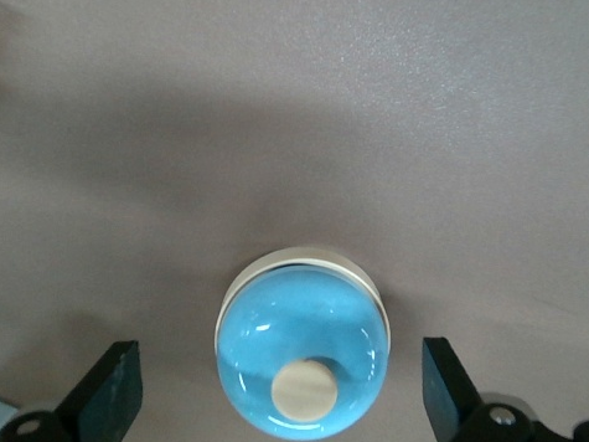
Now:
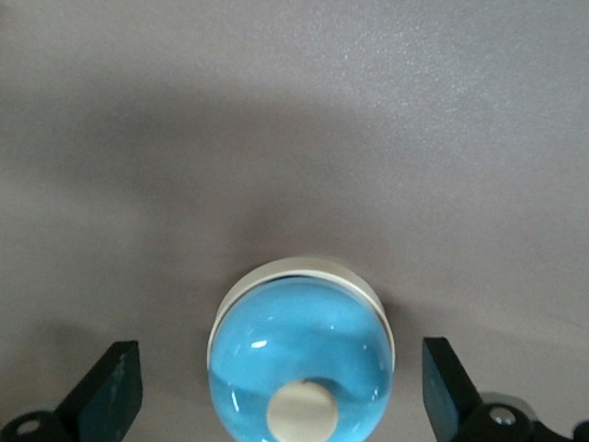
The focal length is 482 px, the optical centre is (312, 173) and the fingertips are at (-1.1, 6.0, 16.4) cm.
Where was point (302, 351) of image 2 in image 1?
[303, 333]
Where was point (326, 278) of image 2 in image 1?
[326, 266]
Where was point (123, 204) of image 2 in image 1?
[134, 199]
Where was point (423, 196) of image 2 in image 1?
[415, 189]
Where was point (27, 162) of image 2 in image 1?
[44, 160]
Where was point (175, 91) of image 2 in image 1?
[182, 92]
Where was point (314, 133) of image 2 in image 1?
[313, 131]
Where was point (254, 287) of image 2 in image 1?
[259, 275]
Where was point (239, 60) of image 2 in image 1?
[242, 62]
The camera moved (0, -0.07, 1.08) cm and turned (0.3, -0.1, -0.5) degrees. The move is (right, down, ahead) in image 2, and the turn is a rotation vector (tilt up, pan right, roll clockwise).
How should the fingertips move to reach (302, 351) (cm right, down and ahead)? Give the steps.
Match in image 1: (303, 333)
Lens distortion: small
Without the rotation = (303, 333) rotated by (-0.3, 0.1, 0.5) degrees = (302, 336)
Shift in y = 336 − 351 = -15 px
Pixels from centre = 336 − 173 = 163 px
Depth = (focal length × move down − pixels from centre × move ahead) ÷ shift = (482 × (-0.07) − 163 × 1.08) ÷ (-15) = (-33.74 − 176.04) ÷ (-15) = -209.78 ÷ (-15) = 14.0 cm
Right of the camera = (x − centre x) × depth ÷ focal length = (302 − 312) × 14.0 ÷ 482 = -0.3 cm
Down from the camera = (y − centre y) × depth ÷ focal length = (351 − 173) × 14.0 ÷ 482 = 5.2 cm
From the fingertips = (right, down, depth) − fingertips = (-0.3, 5.2, 14.0) − (-1.1, 6.0, 16.4) = (0.8, -0.8, -2.4) cm
If I closed now, would that point be between the fingertips? maybe
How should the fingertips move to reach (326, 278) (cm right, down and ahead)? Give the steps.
Match in image 1: (326, 266)
Lens distortion: small
Without the rotation = (326, 266) rotated by (-0.3, 0.1, 0.5) degrees = (326, 269)
Shift in y = 269 − 278 = -9 px, too small to triangulate
Estimated depth ≈ 15.9 cm
Right of the camera = (x − centre x) × depth ÷ focal length = (326 − 312) × 15.9 ÷ 482 = 0.5 cm
Down from the camera = (y − centre y) × depth ÷ focal length = (278 − 173) × 15.9 ÷ 482 = 3.5 cm
From the fingertips = (right, down, depth) − fingertips = (0.5, 3.5, 15.9) − (-1.1, 6.0, 16.4) = (1.6, -2.5, -0.5) cm
If I closed now, would that point be between the fingertips? no
